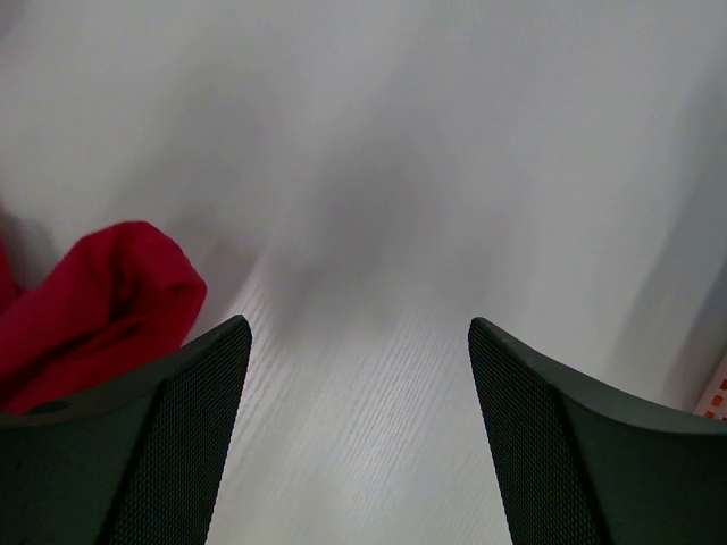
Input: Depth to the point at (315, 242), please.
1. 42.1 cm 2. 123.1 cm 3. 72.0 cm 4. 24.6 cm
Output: 4. 24.6 cm
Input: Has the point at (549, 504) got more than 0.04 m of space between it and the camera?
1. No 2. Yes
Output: 2. Yes
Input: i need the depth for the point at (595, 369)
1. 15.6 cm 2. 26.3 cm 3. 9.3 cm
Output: 2. 26.3 cm
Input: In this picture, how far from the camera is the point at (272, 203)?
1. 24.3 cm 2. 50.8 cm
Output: 1. 24.3 cm
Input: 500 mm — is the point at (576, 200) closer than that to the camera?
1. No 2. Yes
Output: 2. Yes
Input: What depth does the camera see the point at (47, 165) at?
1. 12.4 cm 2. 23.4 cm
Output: 2. 23.4 cm
